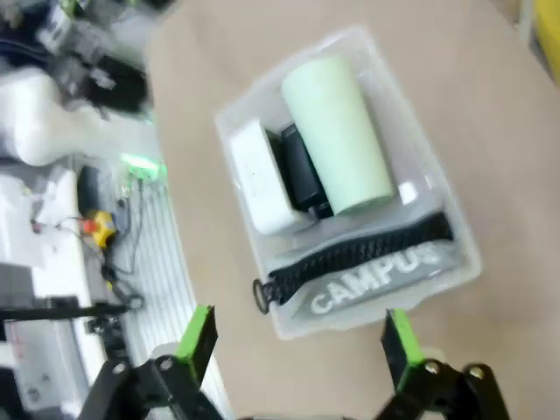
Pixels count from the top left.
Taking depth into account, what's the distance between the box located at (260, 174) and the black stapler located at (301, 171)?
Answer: 4.5 centimetres.
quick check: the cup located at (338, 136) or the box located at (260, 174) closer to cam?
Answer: The cup.
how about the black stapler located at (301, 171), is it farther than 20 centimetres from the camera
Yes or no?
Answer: Yes.
